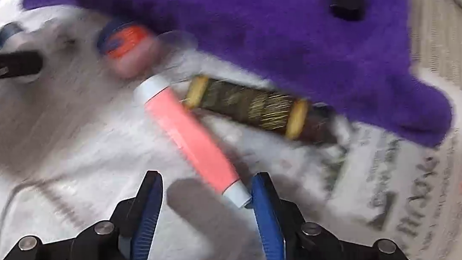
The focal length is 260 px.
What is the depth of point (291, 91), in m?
0.141
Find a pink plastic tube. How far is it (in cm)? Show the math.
Location: (178, 123)
Endpoints: (183, 152), (207, 132)
Size in pixels = √((207 − 183)² + (152 − 132)²) = 31 px
True size ≈ 1.6 cm
Distance from the camera = focal length × true size ÷ size in pixels = 260 × 1.6 ÷ 31 = 13.4 cm
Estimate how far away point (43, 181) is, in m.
0.141
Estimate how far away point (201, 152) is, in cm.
13.0
